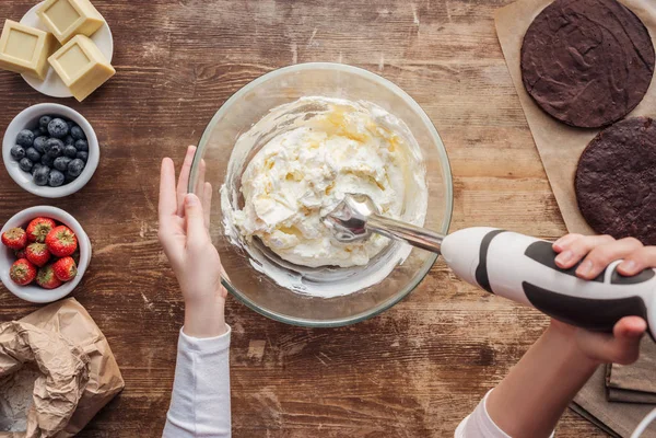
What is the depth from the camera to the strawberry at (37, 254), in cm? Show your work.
Opposite edges: (24, 254), (50, 254)
Physical size across the line of sight ≈ 2.7 cm
Apparent size = 50 - 24 = 26 px
Focal length ≈ 820 px
Depth = focal length × physical size / apparent size = 820 × 2.7 / 26 = 85.2 cm
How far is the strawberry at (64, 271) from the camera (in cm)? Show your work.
Opposite edges: (64, 257), (64, 282)
Physical size across the line of sight ≈ 2.6 cm
Apparent size = 282 - 257 = 25 px
Depth = focal length × physical size / apparent size = 820 × 2.6 / 25 = 85.3 cm
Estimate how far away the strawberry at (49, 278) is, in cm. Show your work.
Opposite edges: (42, 267), (53, 288)
Physical size across the line of sight ≈ 2.5 cm
Apparent size = √((53 - 42)² + (288 - 267)²) = 24 px
Depth = focal length × physical size / apparent size = 820 × 2.5 / 24 = 85.4 cm
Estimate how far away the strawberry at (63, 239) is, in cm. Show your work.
Opposite edges: (44, 242), (78, 242)
Physical size across the line of sight ≈ 3.5 cm
Apparent size = 78 - 44 = 34 px
Depth = focal length × physical size / apparent size = 820 × 3.5 / 34 = 84.4 cm
